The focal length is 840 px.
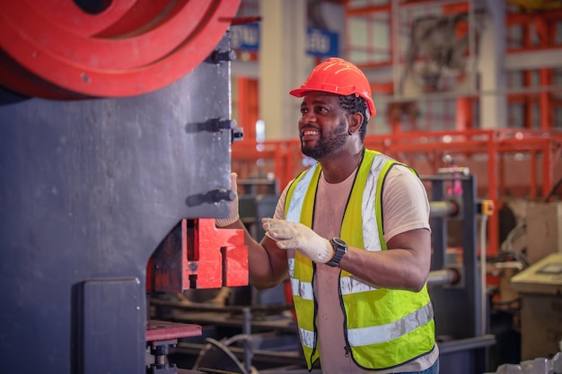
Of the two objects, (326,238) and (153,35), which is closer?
(153,35)

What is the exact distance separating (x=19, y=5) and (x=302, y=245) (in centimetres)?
106

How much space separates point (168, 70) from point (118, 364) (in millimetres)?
579

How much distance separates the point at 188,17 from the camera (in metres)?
1.66

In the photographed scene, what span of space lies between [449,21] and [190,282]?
573 inches

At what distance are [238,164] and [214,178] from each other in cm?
1300

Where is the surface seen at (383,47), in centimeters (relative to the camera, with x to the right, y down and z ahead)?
(369, -500, 3014)

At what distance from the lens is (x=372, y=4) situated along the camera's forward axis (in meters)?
28.4

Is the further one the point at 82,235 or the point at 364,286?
the point at 364,286

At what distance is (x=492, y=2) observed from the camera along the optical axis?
1852 centimetres

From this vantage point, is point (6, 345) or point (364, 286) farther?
point (364, 286)

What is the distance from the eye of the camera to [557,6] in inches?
880

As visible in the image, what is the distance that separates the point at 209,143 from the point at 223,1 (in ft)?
0.97

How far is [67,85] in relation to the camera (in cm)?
149

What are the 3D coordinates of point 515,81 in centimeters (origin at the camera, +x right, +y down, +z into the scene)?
(836, -377, 2988)

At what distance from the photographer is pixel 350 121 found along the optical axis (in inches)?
107

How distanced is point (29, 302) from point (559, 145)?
9609mm

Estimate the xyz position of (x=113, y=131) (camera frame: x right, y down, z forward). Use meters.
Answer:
(-0.33, -0.11, 1.64)

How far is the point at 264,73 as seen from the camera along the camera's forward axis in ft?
47.2

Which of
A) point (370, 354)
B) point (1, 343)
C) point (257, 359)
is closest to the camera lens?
point (1, 343)

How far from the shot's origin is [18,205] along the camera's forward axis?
1.53 m

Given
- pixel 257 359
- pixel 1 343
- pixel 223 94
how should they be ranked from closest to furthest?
pixel 1 343 → pixel 223 94 → pixel 257 359

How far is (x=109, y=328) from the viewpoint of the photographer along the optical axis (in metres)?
1.62
